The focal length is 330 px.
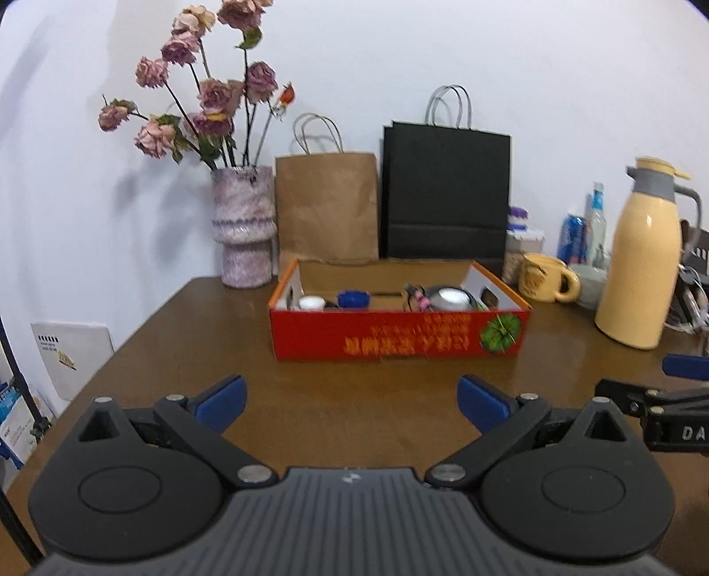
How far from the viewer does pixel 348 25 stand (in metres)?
0.56

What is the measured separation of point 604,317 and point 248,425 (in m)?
0.57

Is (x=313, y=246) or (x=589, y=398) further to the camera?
(x=313, y=246)

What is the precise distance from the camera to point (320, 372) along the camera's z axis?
385mm

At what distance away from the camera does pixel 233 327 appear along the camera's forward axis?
489 mm

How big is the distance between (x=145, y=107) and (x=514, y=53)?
921 millimetres

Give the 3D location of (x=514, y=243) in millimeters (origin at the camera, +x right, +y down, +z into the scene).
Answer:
(347, -113, 647)

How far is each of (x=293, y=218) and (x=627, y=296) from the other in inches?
25.61

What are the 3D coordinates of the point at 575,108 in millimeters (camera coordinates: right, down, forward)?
(604, -506, 636)

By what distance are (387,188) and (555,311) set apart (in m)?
0.41

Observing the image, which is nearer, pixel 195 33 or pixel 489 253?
pixel 195 33

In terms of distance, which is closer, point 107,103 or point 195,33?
point 195,33

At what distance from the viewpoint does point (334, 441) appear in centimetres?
27.9

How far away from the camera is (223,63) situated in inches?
22.59

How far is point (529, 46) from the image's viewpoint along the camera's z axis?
576 mm

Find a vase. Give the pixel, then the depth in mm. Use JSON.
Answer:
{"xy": [243, 226], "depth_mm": 592}

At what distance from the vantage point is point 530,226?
2.474 ft

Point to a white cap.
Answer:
[311,302]

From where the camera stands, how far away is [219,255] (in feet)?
2.42
